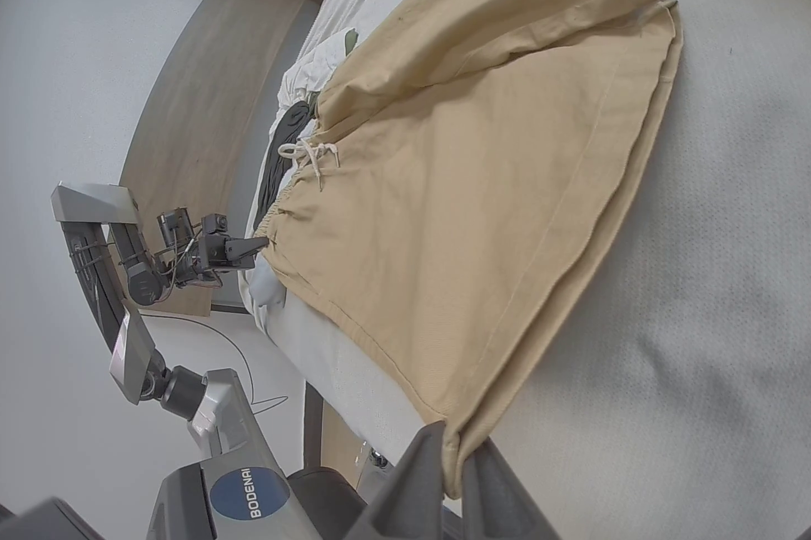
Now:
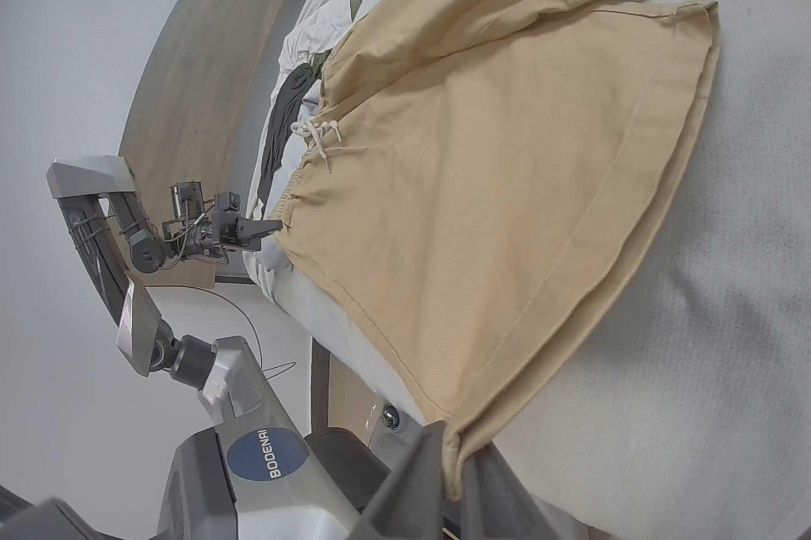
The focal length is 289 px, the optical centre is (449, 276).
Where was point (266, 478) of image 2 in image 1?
[247, 517]
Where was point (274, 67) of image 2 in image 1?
[273, 102]
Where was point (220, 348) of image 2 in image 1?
[211, 381]
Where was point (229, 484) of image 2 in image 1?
[211, 521]
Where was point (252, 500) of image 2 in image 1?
[231, 538]
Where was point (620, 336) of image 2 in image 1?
[587, 403]
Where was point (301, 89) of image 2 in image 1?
[297, 126]
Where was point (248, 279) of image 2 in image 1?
[242, 308]
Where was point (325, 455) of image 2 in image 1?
[306, 496]
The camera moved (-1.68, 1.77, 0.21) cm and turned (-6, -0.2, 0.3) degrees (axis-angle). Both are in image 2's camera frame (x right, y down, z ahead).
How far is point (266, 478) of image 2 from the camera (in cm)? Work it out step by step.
In image 1: (247, 517)
Lens distortion: too large to triangulate
Estimated depth ≈ 18.1 cm
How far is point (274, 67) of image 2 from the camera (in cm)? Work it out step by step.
In image 1: (273, 102)
Lens distortion: too large to triangulate
Estimated depth ≈ 81.4 cm
